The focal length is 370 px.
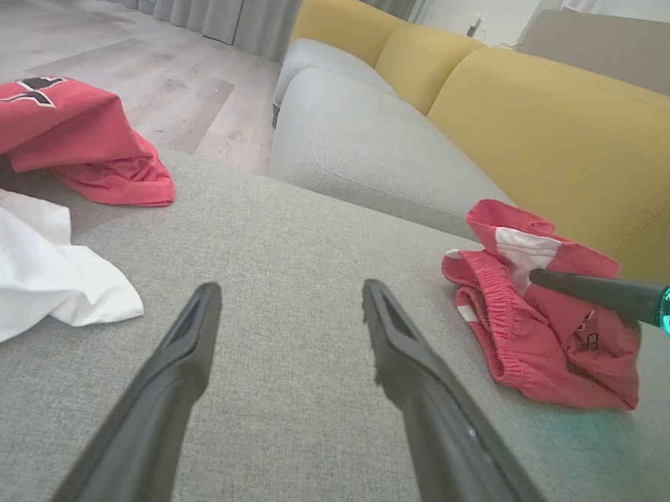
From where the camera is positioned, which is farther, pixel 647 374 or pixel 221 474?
pixel 647 374

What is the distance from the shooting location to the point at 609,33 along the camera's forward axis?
1312 millimetres

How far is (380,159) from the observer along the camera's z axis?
2.437ft

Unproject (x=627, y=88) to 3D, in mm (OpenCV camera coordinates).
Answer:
(653, -366, 881)

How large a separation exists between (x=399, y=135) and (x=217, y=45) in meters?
2.771

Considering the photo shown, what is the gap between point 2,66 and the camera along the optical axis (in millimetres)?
1206

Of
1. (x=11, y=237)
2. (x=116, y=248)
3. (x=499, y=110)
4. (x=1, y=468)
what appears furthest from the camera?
(x=499, y=110)

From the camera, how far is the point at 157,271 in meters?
0.239

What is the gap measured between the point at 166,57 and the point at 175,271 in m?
2.440

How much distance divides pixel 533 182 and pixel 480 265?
78.3cm

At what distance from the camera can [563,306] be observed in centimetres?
28.6

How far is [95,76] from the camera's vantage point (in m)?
1.471

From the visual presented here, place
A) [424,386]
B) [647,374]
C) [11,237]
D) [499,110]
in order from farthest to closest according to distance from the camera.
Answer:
[499,110]
[647,374]
[11,237]
[424,386]

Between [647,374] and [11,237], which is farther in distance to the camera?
[647,374]

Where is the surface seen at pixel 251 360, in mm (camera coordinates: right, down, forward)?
(-50, 66, 214)

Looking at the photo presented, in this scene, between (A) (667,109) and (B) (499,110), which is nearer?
(A) (667,109)

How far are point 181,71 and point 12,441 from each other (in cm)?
230.4

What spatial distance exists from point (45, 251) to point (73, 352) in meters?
0.064

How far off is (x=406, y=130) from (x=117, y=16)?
2.786 m

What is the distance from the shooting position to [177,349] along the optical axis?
0.077 m

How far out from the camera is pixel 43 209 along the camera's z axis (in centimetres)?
21.6

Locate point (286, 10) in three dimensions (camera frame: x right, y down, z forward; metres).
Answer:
(-0.429, -2.133, 3.222)

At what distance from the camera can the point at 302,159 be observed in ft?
2.353
